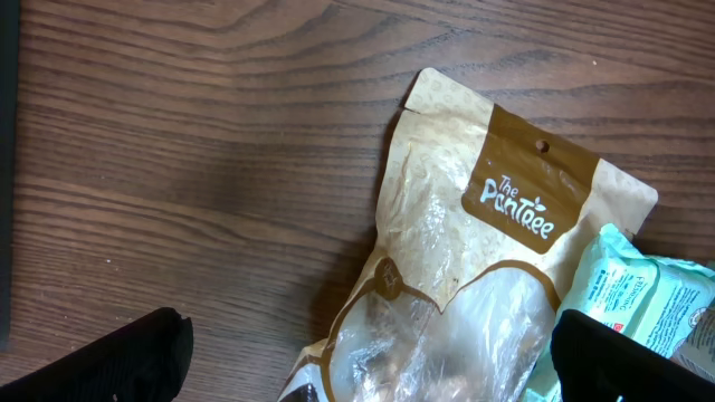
In order to be centred horizontally, the teal wipes pack at x=646, y=294 would have to be shifted to the left.
Moving the tan Pantree snack bag at x=499, y=197 over to the teal wipes pack at x=646, y=294 requires a horizontal shift in the frame to the right.
For the tan Pantree snack bag at x=499, y=197 versus the teal wipes pack at x=646, y=294 in the camera frame, the vertical direction is up.
